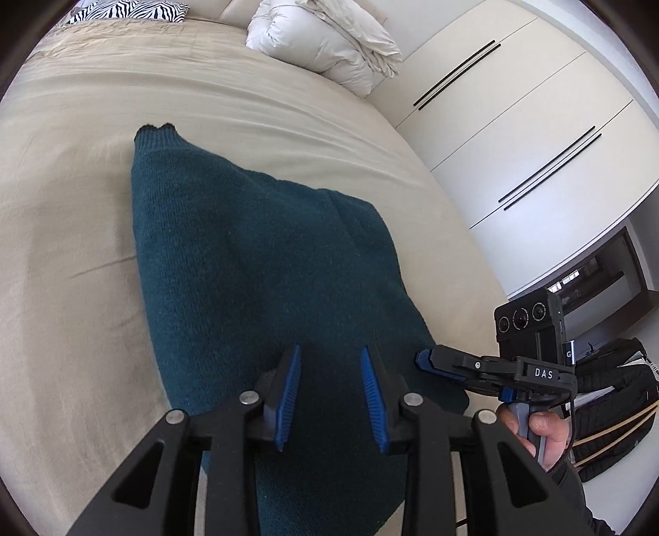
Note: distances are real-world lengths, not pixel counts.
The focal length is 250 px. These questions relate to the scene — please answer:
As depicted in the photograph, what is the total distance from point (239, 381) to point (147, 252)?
3.12 inches

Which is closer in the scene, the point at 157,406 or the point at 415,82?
the point at 157,406

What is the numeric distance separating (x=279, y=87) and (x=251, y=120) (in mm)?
260

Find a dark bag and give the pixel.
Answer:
(618, 404)

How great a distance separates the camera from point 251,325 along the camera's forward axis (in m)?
0.112

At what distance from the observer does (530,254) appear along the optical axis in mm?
1173

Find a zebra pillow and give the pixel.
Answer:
(123, 10)

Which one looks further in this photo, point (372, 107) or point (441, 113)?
point (441, 113)

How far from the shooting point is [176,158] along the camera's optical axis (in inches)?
4.76

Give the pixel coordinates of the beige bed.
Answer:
(61, 247)

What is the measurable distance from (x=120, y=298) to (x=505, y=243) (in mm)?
1710

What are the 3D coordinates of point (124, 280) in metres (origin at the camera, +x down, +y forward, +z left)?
(-0.002, 0.108, 0.117)

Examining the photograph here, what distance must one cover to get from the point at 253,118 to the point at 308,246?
0.260 meters

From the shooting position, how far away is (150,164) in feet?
0.379

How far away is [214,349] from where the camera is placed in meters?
0.097

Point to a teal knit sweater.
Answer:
[246, 256]

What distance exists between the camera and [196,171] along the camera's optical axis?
12.6 cm

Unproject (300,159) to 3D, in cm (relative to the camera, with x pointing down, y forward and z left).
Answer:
(-16.1, 29.4, 3.8)

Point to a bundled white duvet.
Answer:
[325,45]

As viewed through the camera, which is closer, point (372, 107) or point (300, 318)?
point (300, 318)

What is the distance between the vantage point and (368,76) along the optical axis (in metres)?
0.839

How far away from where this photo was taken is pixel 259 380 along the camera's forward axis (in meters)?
0.086
